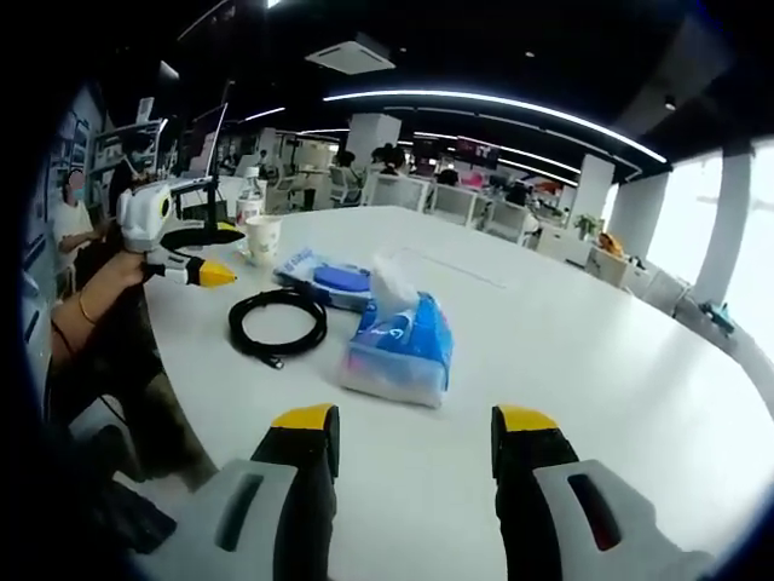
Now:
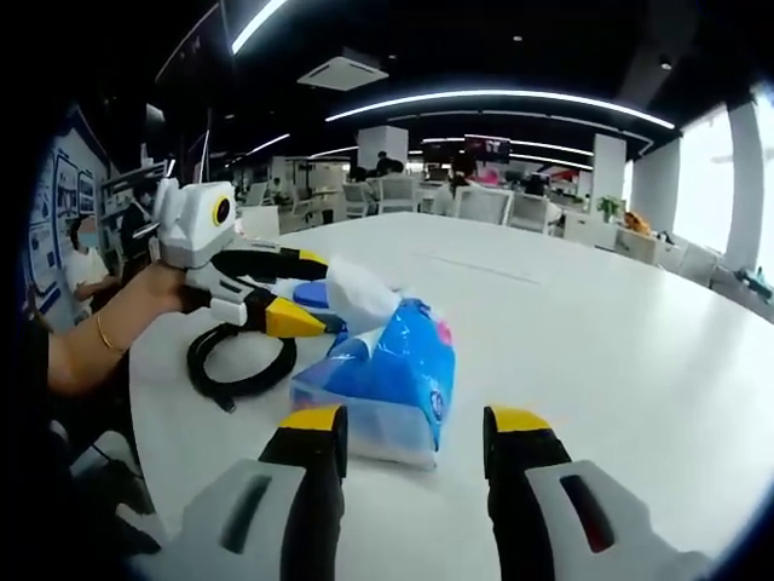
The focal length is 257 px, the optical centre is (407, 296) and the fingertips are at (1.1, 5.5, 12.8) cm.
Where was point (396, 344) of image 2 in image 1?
[427, 320]
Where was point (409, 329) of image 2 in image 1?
[433, 311]
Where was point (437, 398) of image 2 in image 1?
[447, 360]
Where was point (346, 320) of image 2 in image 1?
[377, 302]
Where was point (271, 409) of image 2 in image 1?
[318, 365]
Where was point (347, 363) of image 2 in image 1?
[393, 331]
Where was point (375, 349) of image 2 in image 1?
[413, 322]
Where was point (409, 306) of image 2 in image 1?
[428, 299]
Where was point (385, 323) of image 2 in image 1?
[413, 306]
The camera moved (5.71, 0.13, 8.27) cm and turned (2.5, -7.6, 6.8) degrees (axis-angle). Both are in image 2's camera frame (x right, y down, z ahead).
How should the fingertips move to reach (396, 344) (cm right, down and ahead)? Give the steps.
Match in image 1: (427, 320)
Lens distortion: small
With the camera's turn undone = (427, 320) rotated by (-2.5, 7.6, -6.8) degrees = (465, 327)
Shift in x = 465 - 396 = 69 px
Pixels from centre = 465 - 407 = 58 px
Depth = (focal length * move right - pixels from centre * move ahead) / shift = (257 * 5.71 - 58 * 8.27) / 69 = (1467.47 - 479.66) / 69 = 987.81 / 69 = 14.3 cm
Right of the camera = (x - centre x) * depth / focal length = (396 - 407) * 14.3 / 257 = -0.6 cm
Down from the camera = (y - centre y) * depth / focal length = (344 - 296) * 14.3 / 257 = 2.7 cm
Offset = (right, down, depth) - fingertips = (-0.6, 2.7, 14.3) - (1.1, 5.5, 12.8) = (-1.7, -2.8, 1.5) cm
Is that point where the fingertips would close? no
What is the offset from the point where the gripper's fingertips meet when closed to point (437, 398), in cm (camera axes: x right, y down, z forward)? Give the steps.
Match in image 1: (447, 360)
Lens distortion: small
With the camera's turn undone = (447, 360) rotated by (-2.5, 7.6, -6.8) degrees = (492, 367)
Shift in x = 492 - 437 = 55 px
Pixels from centre = 492 - 407 = 85 px
Depth = (focal length * move right - pixels from centre * move ahead) / shift = (257 * 5.71 - 85 * 8.27) / 55 = (1467.47 - 702.95) / 55 = 764.52 / 55 = 13.9 cm
Right of the camera ~ 1.7 cm
Down from the camera ~ 5.9 cm
Offset = (right, down, depth) - fingertips = (1.7, 5.9, 13.9) - (1.1, 5.5, 12.8) = (0.6, 0.4, 1.1) cm
Is that point where the fingertips would close? maybe
